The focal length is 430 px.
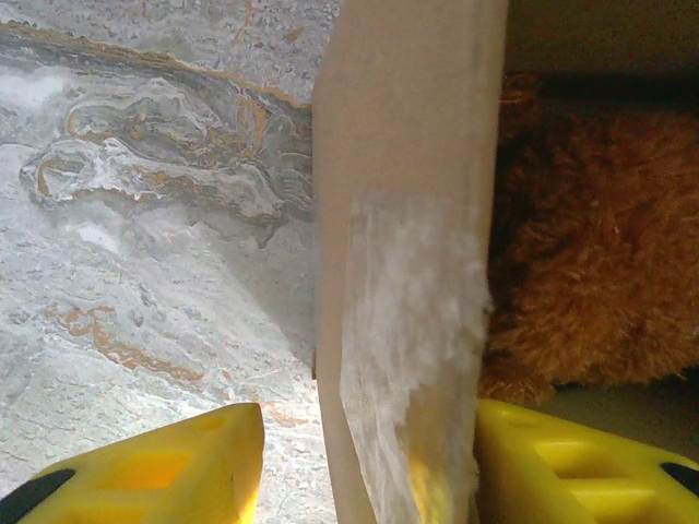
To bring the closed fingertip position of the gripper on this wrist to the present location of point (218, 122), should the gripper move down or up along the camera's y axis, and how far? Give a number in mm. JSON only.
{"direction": "up", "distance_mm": 95}

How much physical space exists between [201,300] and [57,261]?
0.201ft

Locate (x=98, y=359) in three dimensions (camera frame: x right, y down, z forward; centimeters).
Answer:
(-11.4, 4.3, 19.0)

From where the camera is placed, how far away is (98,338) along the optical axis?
18.8 cm

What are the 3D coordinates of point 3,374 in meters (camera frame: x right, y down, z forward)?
(-0.152, 0.049, 0.184)

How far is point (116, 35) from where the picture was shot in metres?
0.170

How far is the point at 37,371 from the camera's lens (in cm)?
18.6

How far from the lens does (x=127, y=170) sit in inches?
7.04

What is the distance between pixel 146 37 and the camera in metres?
0.172

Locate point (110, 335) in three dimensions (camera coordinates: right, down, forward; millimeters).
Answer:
(-108, 32, 189)

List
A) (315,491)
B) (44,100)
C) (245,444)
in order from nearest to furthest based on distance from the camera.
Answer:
(245,444) → (44,100) → (315,491)

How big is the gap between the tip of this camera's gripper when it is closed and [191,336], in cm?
12.7

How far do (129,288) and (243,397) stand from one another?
72 mm

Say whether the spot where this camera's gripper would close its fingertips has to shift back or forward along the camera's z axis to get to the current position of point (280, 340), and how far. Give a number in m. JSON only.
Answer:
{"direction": "forward", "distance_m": 0.109}

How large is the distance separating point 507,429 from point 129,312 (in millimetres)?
171

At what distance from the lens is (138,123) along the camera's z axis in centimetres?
17.7

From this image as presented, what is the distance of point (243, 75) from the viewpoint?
0.181 m

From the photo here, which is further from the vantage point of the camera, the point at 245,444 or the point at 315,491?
the point at 315,491

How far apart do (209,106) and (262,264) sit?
0.071m

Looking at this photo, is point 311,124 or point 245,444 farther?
point 311,124

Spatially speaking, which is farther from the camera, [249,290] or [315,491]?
[315,491]

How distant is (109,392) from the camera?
19.3cm

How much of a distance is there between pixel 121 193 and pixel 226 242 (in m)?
0.047

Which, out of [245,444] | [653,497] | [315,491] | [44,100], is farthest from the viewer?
[315,491]

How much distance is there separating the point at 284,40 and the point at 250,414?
0.517ft

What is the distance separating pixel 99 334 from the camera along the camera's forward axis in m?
0.188

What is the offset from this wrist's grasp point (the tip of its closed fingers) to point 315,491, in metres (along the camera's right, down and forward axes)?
(-0.022, 0.083, 0.126)
